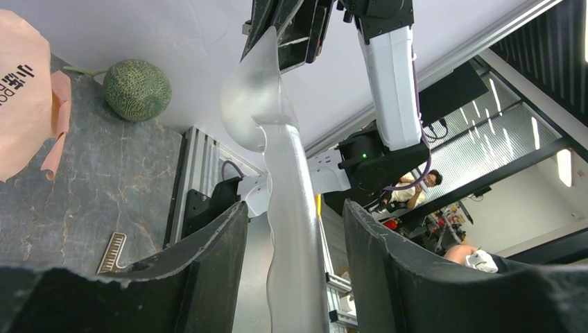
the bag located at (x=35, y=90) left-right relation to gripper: Left
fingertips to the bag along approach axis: 163 mm
